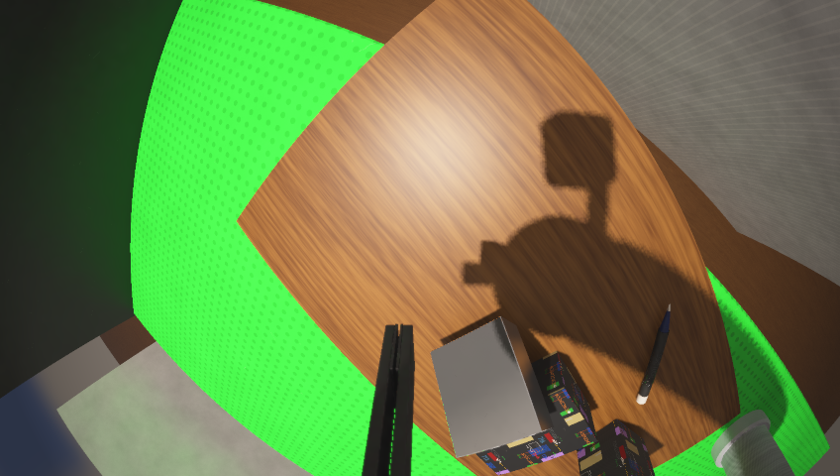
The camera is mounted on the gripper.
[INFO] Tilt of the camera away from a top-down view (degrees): 21
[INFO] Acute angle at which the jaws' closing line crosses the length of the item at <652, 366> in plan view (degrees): 86
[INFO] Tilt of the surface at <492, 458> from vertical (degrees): 90
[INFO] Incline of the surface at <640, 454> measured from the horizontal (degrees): 90
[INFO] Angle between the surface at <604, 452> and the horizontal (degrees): 90
